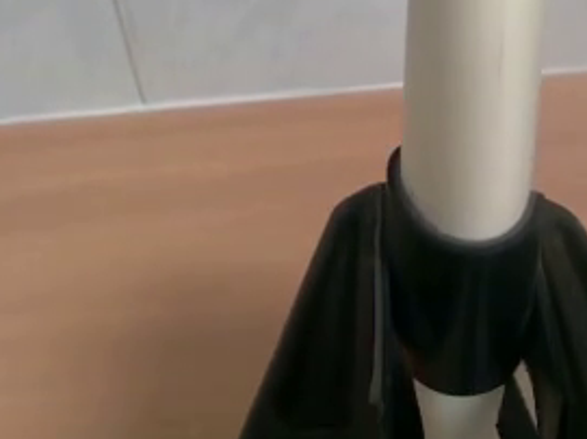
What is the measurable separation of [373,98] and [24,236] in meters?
0.309

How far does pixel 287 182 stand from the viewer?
0.561 meters

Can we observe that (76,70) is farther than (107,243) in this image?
Yes

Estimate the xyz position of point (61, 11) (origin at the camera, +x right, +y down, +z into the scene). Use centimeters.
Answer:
(-19.2, -17.5, 63.7)

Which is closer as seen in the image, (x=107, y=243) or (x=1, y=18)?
(x=107, y=243)

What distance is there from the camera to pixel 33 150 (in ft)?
1.983

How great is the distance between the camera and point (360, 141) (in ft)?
1.943

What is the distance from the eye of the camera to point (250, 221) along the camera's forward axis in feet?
1.736

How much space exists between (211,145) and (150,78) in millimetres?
115

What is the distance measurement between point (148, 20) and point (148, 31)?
0.011m

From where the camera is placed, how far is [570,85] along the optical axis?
64.7 cm

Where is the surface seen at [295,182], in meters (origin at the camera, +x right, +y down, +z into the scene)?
(0.004, -0.028, 0.560)

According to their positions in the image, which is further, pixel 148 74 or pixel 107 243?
pixel 148 74

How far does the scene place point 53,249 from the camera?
518mm

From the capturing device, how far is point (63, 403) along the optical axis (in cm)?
42.3

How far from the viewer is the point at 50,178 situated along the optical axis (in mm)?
578

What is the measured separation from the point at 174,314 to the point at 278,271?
7.4 centimetres

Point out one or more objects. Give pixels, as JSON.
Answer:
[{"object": "cream handle", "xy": [473, 48]}]
